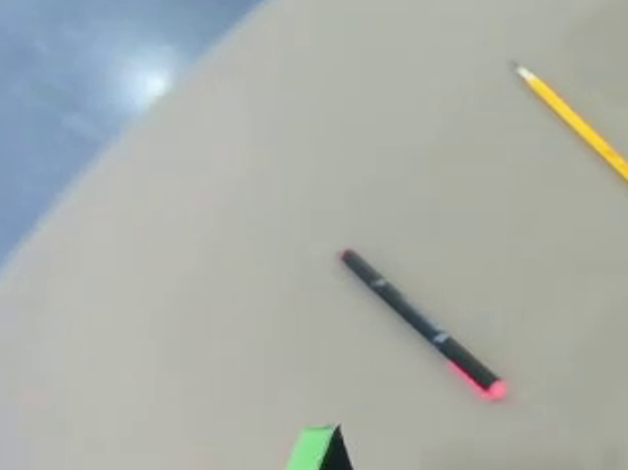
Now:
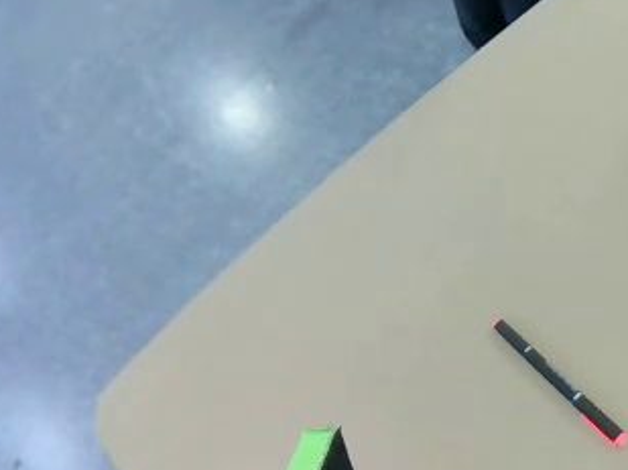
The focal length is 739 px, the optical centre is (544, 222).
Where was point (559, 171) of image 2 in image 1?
[420, 75]
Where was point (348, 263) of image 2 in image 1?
[180, 193]
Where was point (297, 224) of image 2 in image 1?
[128, 154]
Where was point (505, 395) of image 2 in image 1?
[355, 340]
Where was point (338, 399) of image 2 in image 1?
[167, 353]
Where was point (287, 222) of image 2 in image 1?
[117, 153]
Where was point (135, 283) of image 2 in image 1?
hidden
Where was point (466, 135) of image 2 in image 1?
[314, 41]
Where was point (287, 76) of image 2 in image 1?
[181, 33]
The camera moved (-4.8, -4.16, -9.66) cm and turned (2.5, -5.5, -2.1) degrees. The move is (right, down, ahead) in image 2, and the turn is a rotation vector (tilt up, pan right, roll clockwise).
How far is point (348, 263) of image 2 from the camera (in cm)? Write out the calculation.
In image 1: (180, 193)
Lens distortion: too large to triangulate
Depth: about 60.5 cm
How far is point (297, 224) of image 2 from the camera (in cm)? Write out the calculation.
In image 1: (128, 154)
Lens distortion: too large to triangulate
Depth: about 62.5 cm
